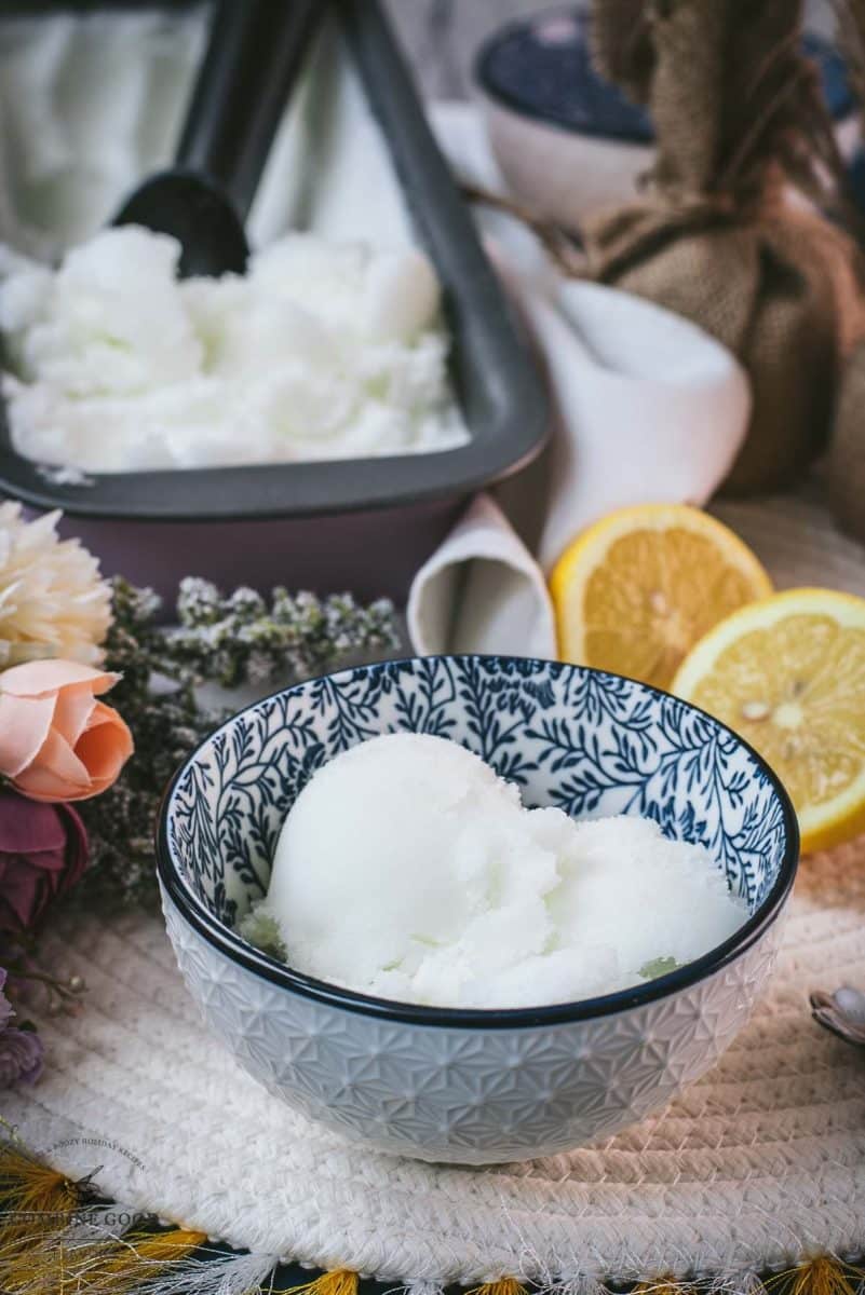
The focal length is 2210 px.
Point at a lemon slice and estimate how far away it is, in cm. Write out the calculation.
Location: (649, 589)
Edges: (558, 628), (745, 545)
Span in the image = sqrt((745 - 558)^2 + (628 - 545)^2) = 205 px
Actual span: about 5.2 cm
Depth = focal length * actual span / span in the image = 2210 * 5.2 / 205 = 56.1 cm
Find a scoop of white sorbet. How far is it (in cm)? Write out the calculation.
Location: (478, 885)
Edges: (276, 857), (739, 924)
Span in the image = sqrt((739 - 276)^2 + (924 - 857)^2) = 468 px
Actual span: about 9.0 cm
Depth = focal length * actual span / span in the image = 2210 * 9.0 / 468 = 42.5 cm
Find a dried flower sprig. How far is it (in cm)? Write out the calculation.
Location: (179, 706)
Edges: (76, 895), (287, 595)
Span in the image = sqrt((287 - 76)^2 + (895 - 595)^2) = 367 px
Actual span: about 8.6 cm
Depth = focal length * actual span / span in the image = 2210 * 8.6 / 367 = 51.8 cm
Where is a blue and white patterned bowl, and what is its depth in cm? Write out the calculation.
Location: (474, 1050)
Edges: (169, 931), (791, 885)
Span in the image = sqrt((791 - 169)^2 + (931 - 885)^2) = 624 px
Actual span: about 11.5 cm
Depth = focal length * actual span / span in the image = 2210 * 11.5 / 624 = 40.7 cm
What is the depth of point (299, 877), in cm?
43.4
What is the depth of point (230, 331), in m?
0.63
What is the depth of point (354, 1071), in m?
0.39
